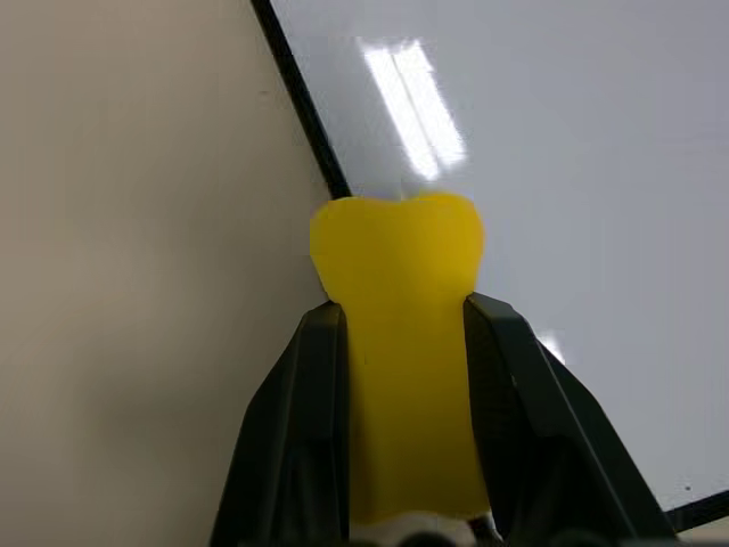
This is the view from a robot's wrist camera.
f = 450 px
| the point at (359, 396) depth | 8.8 cm |
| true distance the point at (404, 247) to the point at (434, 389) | 2.9 cm |
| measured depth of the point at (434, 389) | 8.8 cm |
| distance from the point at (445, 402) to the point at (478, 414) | 0.7 cm |
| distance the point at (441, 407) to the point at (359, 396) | 1.6 cm |
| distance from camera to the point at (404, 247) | 9.3 cm |
